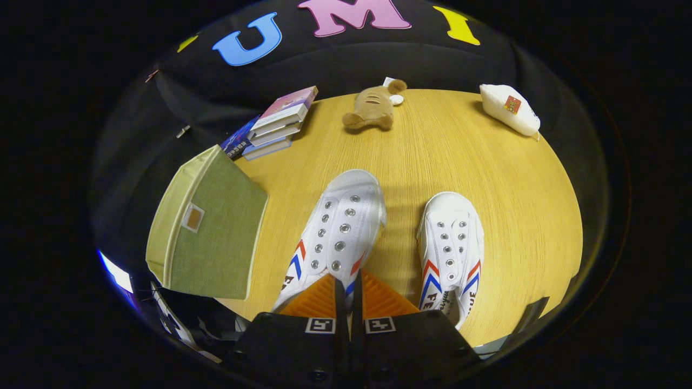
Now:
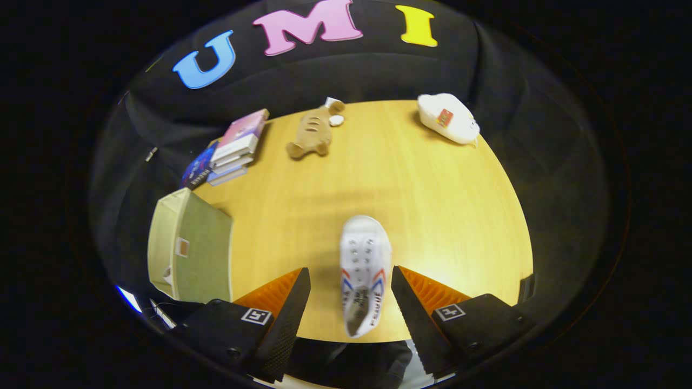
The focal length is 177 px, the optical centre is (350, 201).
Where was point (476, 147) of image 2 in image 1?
[538, 142]
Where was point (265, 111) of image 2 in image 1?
[314, 88]
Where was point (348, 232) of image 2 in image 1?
[434, 212]
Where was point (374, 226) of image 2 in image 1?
[466, 206]
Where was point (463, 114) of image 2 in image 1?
[526, 104]
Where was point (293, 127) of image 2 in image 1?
[345, 105]
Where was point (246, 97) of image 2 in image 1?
[293, 76]
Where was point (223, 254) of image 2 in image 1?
[247, 236]
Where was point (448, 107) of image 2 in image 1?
[510, 95]
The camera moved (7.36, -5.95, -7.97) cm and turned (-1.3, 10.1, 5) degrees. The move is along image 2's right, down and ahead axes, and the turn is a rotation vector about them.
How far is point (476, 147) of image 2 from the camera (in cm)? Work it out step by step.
Match in image 1: (538, 142)
Lens distortion: too large to triangulate
Depth ≈ 39.5 cm
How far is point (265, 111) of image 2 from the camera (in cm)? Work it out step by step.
Match in image 1: (314, 88)
Lens distortion: too large to triangulate
Depth ≈ 52.8 cm
